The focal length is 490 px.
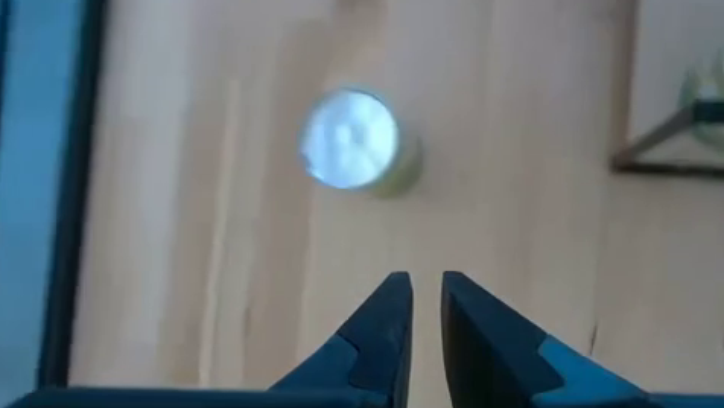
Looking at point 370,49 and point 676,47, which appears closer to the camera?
point 676,47

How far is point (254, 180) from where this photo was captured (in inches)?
17.72

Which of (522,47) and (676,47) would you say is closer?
(676,47)

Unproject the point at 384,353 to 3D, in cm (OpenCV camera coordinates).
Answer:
(0.3, 2.1, 6.7)

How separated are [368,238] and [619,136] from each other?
0.212 meters

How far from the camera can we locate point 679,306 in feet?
1.148

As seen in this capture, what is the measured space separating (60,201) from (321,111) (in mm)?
322

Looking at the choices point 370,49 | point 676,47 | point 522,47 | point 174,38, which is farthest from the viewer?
point 174,38

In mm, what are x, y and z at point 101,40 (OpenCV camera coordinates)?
(-261, -164, 500)

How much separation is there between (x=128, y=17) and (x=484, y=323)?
1.737 ft

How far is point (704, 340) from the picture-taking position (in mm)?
344

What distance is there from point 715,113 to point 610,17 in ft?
0.706

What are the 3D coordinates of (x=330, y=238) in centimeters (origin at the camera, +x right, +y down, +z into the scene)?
(-2.6, 3.0, 42.7)

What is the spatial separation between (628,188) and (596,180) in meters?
0.023

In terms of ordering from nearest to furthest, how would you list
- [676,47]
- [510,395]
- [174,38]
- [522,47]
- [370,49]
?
[510,395]
[676,47]
[522,47]
[370,49]
[174,38]

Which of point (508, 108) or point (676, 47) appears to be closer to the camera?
point (676, 47)

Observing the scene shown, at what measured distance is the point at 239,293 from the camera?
1.468 ft

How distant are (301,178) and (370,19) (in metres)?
0.151

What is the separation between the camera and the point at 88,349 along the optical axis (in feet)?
1.604

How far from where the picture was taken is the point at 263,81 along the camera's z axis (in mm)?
452

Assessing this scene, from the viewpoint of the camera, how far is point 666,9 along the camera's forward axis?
325 millimetres

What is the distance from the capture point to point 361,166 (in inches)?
12.66

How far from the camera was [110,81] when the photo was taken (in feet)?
1.634
